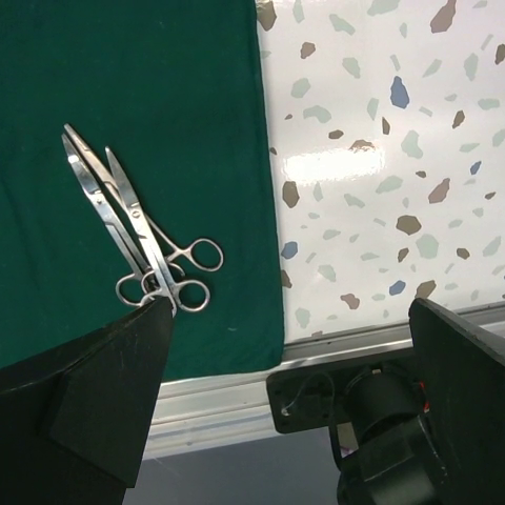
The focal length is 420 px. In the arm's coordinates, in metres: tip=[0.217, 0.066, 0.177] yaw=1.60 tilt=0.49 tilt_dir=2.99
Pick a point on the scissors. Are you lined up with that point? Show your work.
Scissors: pixel (95, 163)
Where the gripper would land: (270, 196)
Error right in the image ≈ -0.118 m
Error up in the image ≈ 0.026 m
Image right, in the arm's axes = (cos(yaw), sin(yaw)) = (cos(1.60), sin(1.60)) = (-0.029, 1.000)
Image up, in the arm's axes = (-sin(yaw), cos(yaw)) = (-1.000, -0.029)
Move = error right × image right + error up × image up = -0.118 × (-0.029, 1.000) + 0.026 × (-1.000, -0.029) = (-0.023, -0.119) m
Target = tip + move = (0.217, 0.066) + (-0.023, -0.119) = (0.194, -0.053) m
Distance to move = √((-0.023)² + (-0.119)²) = 0.121 m
Lined up (within 0.02 m)? 0.121 ≥ 0.02, so no
